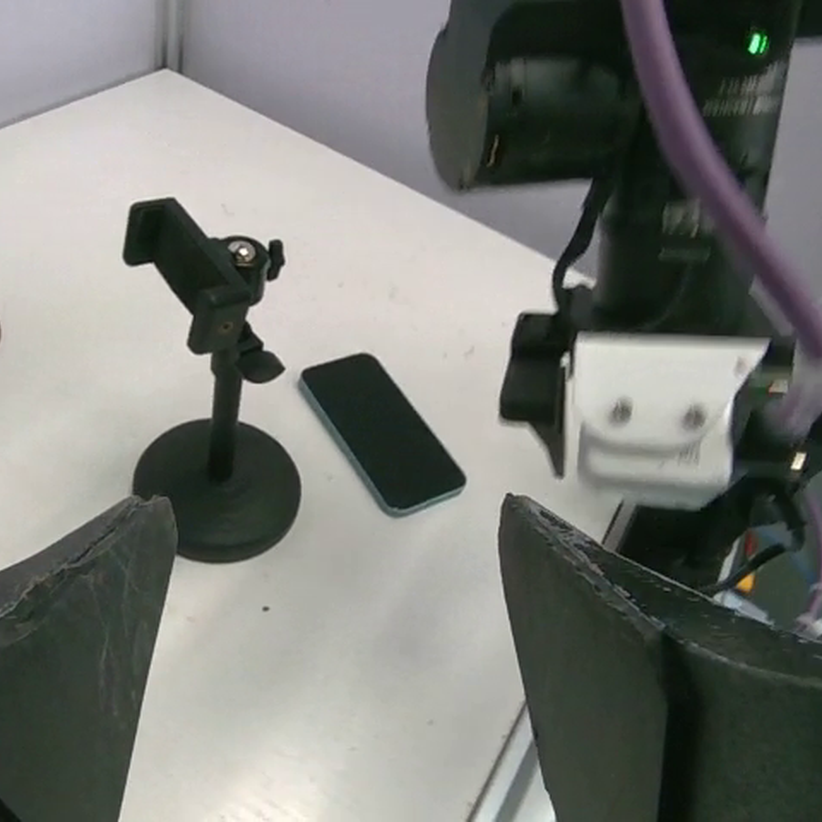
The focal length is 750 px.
The left-right offset of the empty black stand located at 225,394 with respect to the end effector is 6.5cm left.
Seen from the wrist camera, the phone located at 381,432 is offset from the fingertips by 3.1cm right.
The fingertips would come level with the phone located at 381,432 after a forward move of 27.0cm.
